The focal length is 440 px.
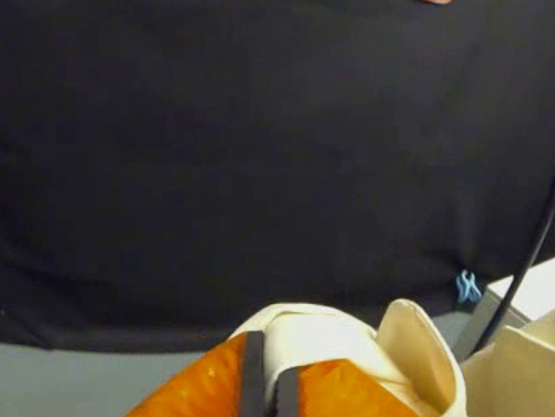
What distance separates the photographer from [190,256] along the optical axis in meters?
0.962

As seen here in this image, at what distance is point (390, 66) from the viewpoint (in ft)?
2.677

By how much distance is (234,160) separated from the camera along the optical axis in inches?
33.83

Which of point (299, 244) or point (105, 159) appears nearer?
point (105, 159)

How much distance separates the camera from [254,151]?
33.81 inches

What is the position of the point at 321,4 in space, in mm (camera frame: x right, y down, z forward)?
(85, -425, 711)

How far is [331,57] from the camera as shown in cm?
77.7

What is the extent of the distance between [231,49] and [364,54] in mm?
268

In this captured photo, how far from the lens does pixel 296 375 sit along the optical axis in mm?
115

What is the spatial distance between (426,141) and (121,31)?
0.712m

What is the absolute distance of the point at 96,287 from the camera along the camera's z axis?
943 millimetres

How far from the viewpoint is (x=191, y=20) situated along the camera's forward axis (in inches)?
26.62

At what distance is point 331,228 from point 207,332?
0.465 metres

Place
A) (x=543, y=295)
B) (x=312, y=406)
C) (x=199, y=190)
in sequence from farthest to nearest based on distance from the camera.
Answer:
(x=199, y=190), (x=543, y=295), (x=312, y=406)

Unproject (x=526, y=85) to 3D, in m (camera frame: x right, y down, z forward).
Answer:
(0.643, -0.330, 0.927)

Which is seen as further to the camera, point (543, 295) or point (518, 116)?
point (518, 116)

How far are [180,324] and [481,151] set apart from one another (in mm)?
930

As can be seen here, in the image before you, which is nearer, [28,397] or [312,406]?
[312,406]

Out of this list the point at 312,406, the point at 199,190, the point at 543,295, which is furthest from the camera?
the point at 199,190

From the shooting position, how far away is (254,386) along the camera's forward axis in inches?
4.23

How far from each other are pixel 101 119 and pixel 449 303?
1.288 meters

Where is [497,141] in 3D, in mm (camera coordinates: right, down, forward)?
(578, -177, 1008)

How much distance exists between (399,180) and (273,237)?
334 mm
